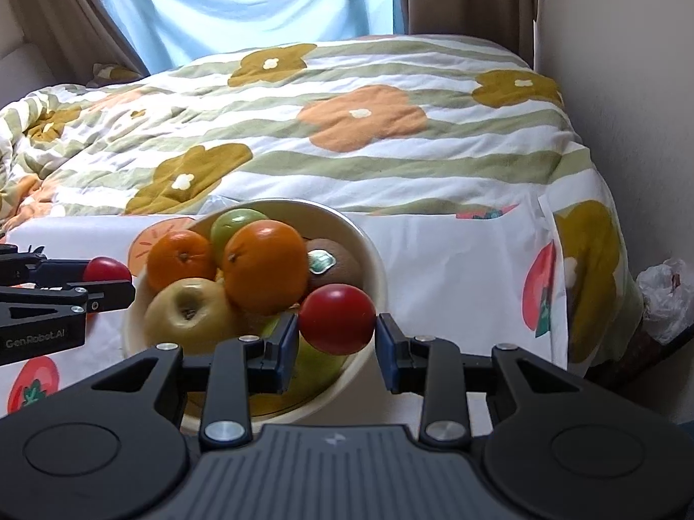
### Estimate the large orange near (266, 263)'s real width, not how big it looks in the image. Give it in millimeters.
I'd say 54 mm.

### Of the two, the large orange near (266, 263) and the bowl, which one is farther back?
I'd go with the bowl.

